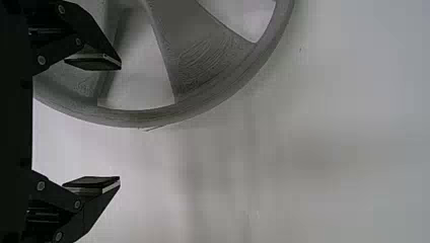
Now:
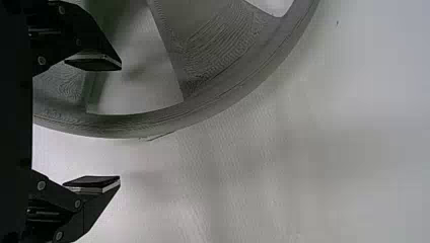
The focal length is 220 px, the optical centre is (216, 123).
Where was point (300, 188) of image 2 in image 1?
[261, 176]
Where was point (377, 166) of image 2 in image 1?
[321, 163]
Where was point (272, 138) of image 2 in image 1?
[241, 136]
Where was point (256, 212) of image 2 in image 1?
[225, 192]
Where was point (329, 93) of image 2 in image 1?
[288, 104]
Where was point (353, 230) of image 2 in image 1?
[299, 211]
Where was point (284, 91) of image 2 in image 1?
[254, 100]
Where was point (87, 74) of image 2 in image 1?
[100, 77]
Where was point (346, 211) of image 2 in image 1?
[295, 196]
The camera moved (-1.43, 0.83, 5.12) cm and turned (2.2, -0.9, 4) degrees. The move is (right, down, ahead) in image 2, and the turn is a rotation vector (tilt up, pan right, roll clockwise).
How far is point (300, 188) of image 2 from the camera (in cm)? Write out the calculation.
In image 1: (261, 176)
Lens distortion: small
Without the rotation = (261, 176) rotated by (-2.2, 0.9, -4) degrees = (269, 182)
Parallax in x = 269 − 300 = -31 px
Pixels from centre = 269 − 216 = 53 px
Depth = (focal length × move right − pixels from centre × move ahead) / parallax = (220 × (-1.43) − 53 × 5.12) / (-31) = (-314.6 − 271.36) / (-31) = -585.96 / (-31) = 18.9 cm
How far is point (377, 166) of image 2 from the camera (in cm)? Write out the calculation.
In image 1: (321, 163)
Lens distortion: small
Without the rotation = (321, 163) rotated by (-2.2, 0.9, -4) degrees = (329, 164)
Parallax in x = 329 − 377 = -48 px
Pixels from centre = 329 − 216 = 113 px
Depth = (focal length × move right − pixels from centre × move ahead) / parallax = (220 × (-1.43) − 113 × 5.12) / (-48) = (-314.6 − 578.56) / (-48) = -893.16 / (-48) = 18.6 cm
